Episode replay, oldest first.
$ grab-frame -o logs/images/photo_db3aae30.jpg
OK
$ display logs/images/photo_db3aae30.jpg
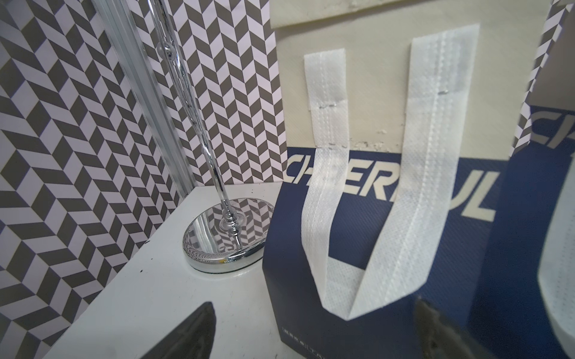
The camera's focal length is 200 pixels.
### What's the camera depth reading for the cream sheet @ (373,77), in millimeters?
The cream sheet @ (373,77) sits about 108 mm away.

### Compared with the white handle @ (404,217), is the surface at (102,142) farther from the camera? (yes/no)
Yes

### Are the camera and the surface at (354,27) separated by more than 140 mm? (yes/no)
No

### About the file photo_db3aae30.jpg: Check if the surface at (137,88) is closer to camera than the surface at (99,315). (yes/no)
No

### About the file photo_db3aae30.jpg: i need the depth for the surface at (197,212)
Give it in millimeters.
Around 412 mm.

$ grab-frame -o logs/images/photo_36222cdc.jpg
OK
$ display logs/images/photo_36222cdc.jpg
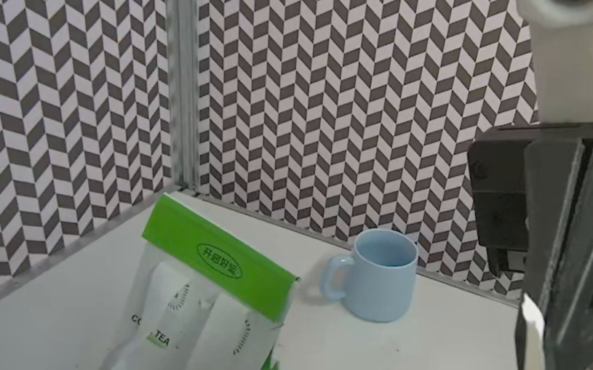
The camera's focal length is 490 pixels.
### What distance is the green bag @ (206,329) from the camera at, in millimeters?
That's 349 mm.

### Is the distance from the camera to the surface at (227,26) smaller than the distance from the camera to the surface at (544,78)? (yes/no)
No

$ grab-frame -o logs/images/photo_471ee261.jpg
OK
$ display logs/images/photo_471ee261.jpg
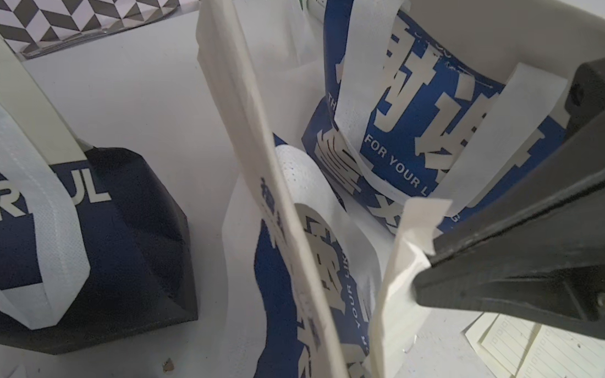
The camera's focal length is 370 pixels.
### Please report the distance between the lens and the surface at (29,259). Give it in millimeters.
Looks like 212 mm.

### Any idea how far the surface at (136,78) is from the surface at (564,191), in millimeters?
About 477 mm.

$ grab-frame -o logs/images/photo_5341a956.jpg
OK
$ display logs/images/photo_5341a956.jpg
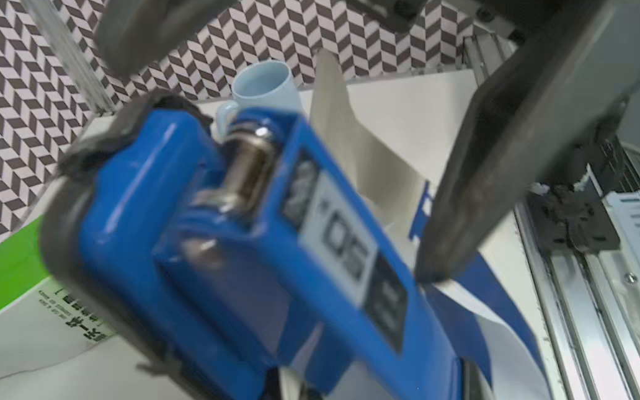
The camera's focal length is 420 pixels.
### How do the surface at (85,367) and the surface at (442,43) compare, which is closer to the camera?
The surface at (85,367), it seems.

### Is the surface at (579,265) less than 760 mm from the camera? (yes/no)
Yes

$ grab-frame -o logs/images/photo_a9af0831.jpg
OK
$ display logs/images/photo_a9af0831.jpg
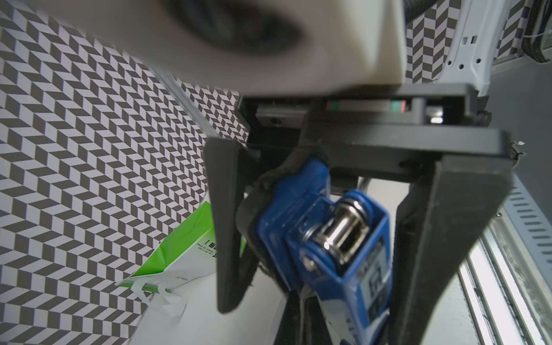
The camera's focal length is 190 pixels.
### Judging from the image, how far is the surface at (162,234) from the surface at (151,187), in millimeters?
About 140 mm.

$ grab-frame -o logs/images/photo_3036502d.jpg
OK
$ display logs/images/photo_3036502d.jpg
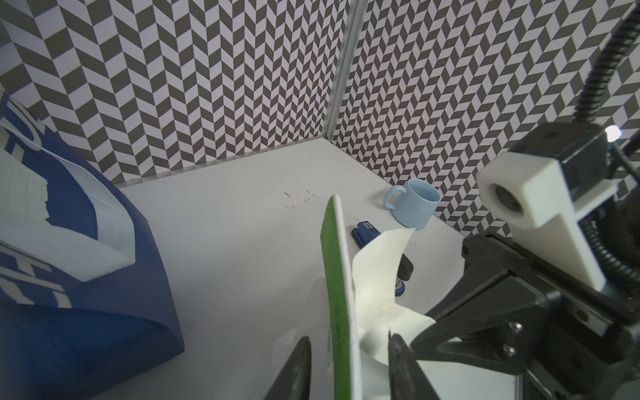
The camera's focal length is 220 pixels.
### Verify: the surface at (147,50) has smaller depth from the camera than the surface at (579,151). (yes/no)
No

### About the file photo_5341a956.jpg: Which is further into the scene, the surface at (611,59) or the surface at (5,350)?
The surface at (5,350) is further away.

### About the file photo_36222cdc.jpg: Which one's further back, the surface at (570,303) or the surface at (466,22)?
Looks like the surface at (466,22).

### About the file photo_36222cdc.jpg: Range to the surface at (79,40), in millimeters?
It's about 702 mm away.

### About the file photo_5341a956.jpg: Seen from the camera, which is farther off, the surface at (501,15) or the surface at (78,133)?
Farther: the surface at (78,133)

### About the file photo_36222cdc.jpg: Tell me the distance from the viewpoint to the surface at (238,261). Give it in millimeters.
The surface at (238,261) sits about 338 mm away.

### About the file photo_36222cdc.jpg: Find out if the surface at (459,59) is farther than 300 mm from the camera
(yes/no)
Yes

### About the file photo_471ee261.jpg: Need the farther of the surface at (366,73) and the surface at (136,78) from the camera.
The surface at (136,78) is farther.

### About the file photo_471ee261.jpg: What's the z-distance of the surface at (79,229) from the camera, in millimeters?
I'd estimate 214 mm.

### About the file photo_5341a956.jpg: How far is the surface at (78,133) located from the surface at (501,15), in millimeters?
That's roughly 814 mm.

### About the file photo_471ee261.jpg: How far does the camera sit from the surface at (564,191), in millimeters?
105 mm, roughly.

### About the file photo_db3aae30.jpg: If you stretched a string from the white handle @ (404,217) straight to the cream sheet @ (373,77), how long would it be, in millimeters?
That's roughly 72 mm.

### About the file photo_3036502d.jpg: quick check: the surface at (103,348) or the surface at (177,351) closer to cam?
The surface at (103,348), by the look of it.

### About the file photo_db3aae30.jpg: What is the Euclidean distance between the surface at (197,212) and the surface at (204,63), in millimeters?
roughly 279 mm

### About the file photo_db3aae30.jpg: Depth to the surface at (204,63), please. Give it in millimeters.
It's about 393 mm away.

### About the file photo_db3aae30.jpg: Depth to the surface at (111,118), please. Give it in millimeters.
353 mm or so.

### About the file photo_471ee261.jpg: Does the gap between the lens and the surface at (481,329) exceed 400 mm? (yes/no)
No

